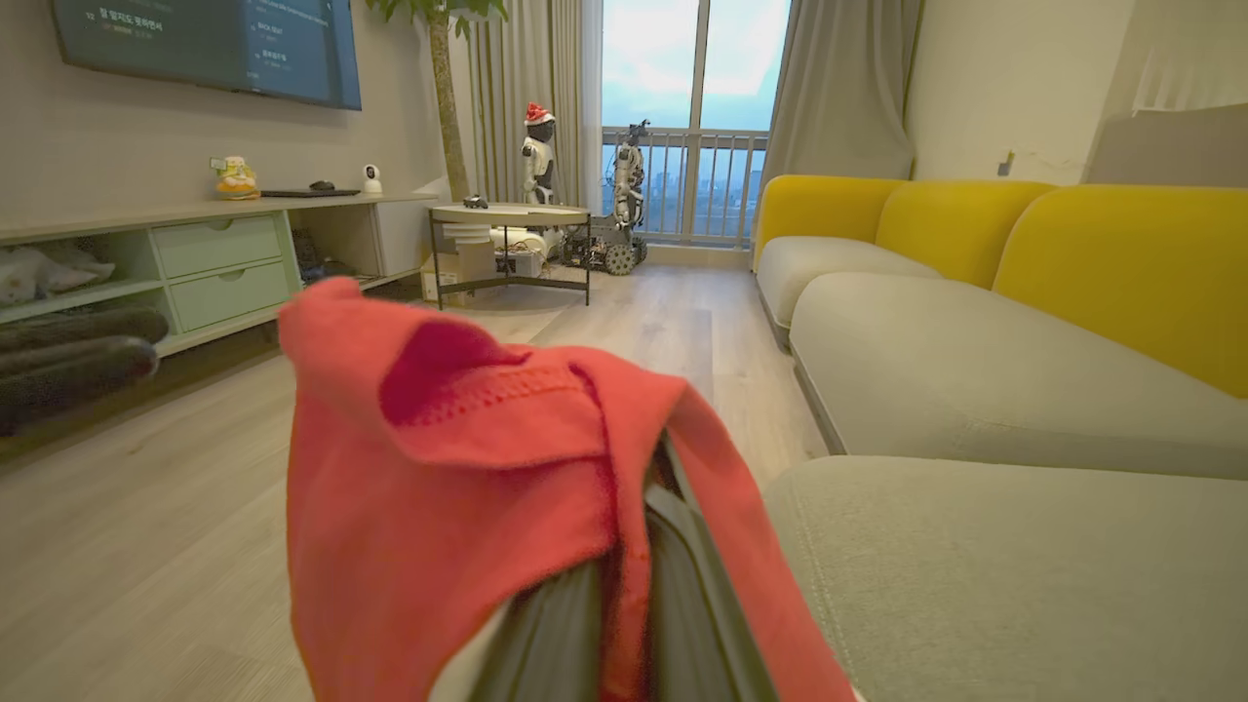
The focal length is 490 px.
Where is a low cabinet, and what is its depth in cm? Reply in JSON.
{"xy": [214, 264], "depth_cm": 139.5}
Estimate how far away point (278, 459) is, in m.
1.10
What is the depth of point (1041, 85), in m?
1.84
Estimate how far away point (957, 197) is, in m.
1.80
